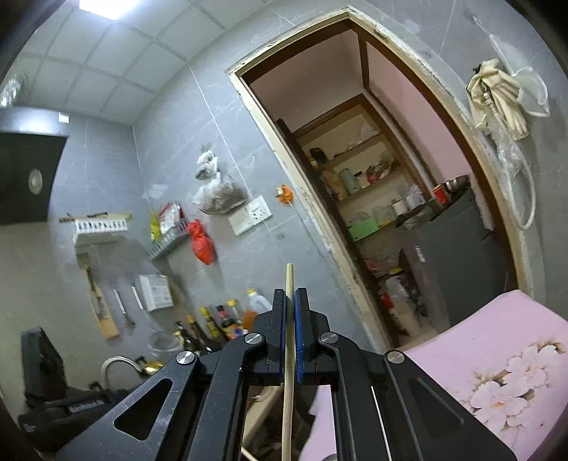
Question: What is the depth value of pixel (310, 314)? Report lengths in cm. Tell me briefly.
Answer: Pixel (310, 314) has a depth from the camera of 9.5 cm.

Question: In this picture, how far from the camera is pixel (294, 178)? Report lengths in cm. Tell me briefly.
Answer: In this image, the depth of pixel (294, 178) is roughly 76.5 cm.

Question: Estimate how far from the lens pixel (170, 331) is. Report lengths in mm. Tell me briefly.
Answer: From the lens, pixel (170, 331) is about 808 mm away.

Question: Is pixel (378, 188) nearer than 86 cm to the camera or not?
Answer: no

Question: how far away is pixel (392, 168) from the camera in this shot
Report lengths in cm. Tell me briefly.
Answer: The camera is separated from pixel (392, 168) by 174.7 cm.

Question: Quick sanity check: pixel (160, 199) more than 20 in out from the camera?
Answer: yes

